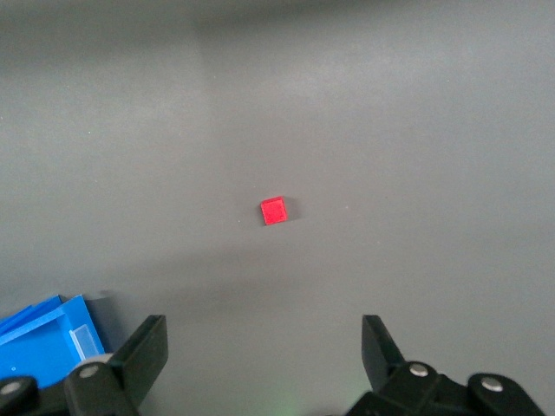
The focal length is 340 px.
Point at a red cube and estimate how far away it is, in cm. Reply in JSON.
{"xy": [274, 211], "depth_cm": 57.7}
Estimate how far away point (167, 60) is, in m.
0.54
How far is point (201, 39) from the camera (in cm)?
53.4
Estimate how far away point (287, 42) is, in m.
0.53
